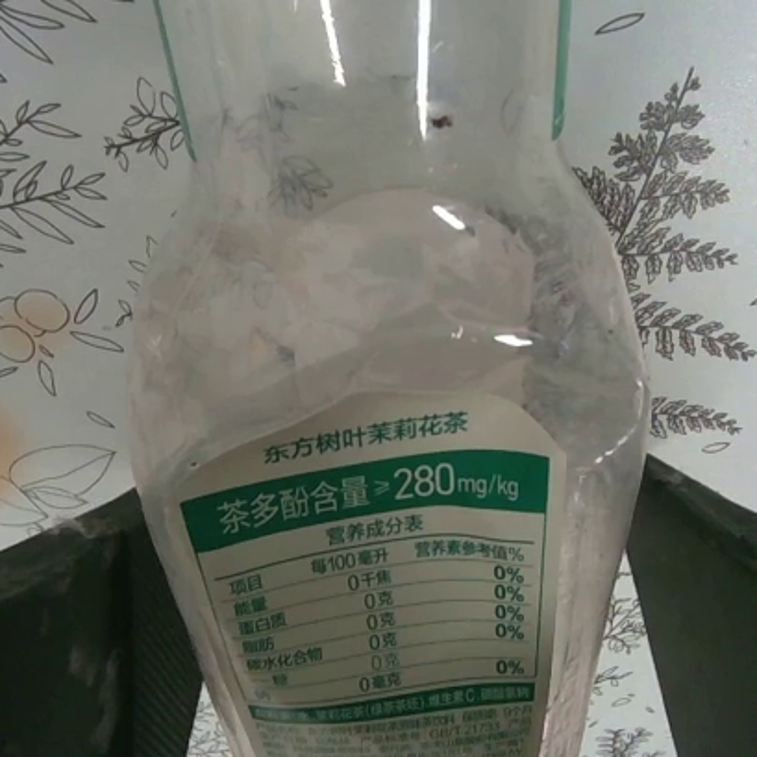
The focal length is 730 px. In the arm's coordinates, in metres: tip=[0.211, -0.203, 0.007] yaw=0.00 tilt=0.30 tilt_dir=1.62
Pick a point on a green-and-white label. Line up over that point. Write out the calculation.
Green-and-white label: pixel (378, 543)
Spot straight below the gripper: (424, 461)
Gap right in the picture ≈ -0.003 m
Gap up in the picture ≈ 0.036 m, after correcting for the viewing angle (in raw pixels, the point is below the landing spot)
Picture right, in the arm's axes = (cos(yaw), sin(yaw)) = (cos(0.00), sin(0.00)) = (1.000, 0.000)
Picture up, in the arm's axes = (-sin(yaw), cos(yaw)) = (0.000, 1.000)
Move = gap right × picture right + gap up × picture up = -0.003 × (1.000, 0.000) + 0.036 × (0.000, 1.000) = (-0.003, 0.036) m
New position = tip + move = (0.211, -0.203) + (-0.003, 0.036) = (0.208, -0.167) m
Distance to move = √((-0.003)² + 0.036²) = 0.036 m
Already lined up (within 0.02 m)? 0.036 ≥ 0.02, so no
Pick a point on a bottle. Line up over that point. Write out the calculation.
Bottle: pixel (391, 404)
Spot straight below the gripper: (424, 461)
Gap right in the picture ≈ -0.001 m
Gap up in the picture ≈ 0.053 m
Picture right, in the arm's axes = (cos(yaw), sin(yaw)) = (cos(0.00), sin(0.00)) = (1.000, 0.000)
Picture up, in the arm's axes = (-sin(yaw), cos(yaw)) = (0.000, 1.000)
Move = gap right × picture right + gap up × picture up = -0.001 × (1.000, 0.000) + 0.053 × (0.000, 1.000) = (-0.001, 0.053) m
New position = tip + move = (0.211, -0.203) + (-0.001, 0.053) = (0.210, -0.150) m
Distance to move = √((-0.001)² + 0.053²) = 0.053 m
Already lined up (within 0.02 m)? 0.053 ≥ 0.02, so no
